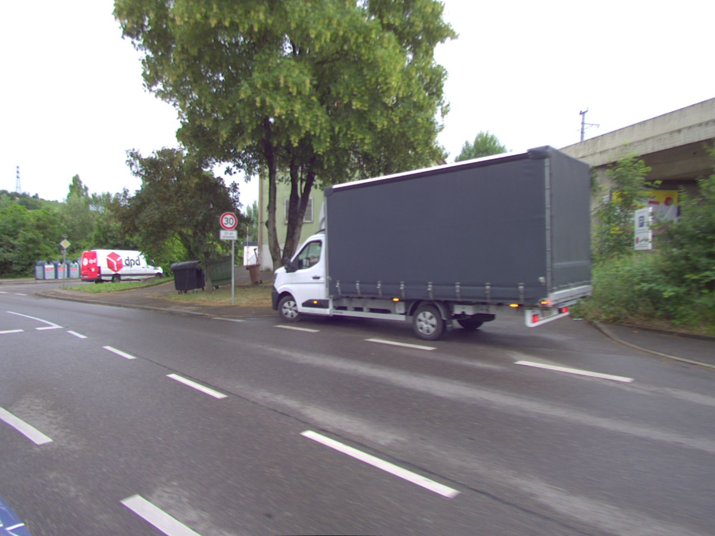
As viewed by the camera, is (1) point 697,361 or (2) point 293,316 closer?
(1) point 697,361

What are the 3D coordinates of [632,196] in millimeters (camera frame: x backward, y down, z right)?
(-15203, -2282, 9029)

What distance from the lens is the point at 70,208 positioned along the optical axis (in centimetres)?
5286

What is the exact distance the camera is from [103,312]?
15446mm

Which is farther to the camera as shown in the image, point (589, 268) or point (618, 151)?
point (618, 151)

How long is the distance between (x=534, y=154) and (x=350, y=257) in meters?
4.22

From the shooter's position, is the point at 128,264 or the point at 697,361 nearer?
the point at 697,361

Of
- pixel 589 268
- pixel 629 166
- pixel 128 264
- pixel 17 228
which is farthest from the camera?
pixel 17 228

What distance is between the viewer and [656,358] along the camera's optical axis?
7.18m

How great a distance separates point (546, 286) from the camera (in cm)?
718

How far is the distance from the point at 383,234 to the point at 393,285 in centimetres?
105

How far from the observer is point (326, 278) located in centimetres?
1028

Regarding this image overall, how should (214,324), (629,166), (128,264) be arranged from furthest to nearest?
(128,264) → (629,166) → (214,324)

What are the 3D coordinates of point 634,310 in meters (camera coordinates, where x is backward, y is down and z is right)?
(-9.95, 0.89, 5.94)

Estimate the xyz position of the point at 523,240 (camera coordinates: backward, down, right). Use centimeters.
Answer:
(-735, -42, 267)

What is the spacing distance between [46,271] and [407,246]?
135 ft

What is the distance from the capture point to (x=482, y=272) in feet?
25.8

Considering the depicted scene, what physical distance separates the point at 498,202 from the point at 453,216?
0.83 metres

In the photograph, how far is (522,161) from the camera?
730cm

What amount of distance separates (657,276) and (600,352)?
2.92m

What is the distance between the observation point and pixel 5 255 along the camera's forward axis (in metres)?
45.1

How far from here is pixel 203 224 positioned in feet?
59.3

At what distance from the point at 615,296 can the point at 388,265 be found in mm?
5276
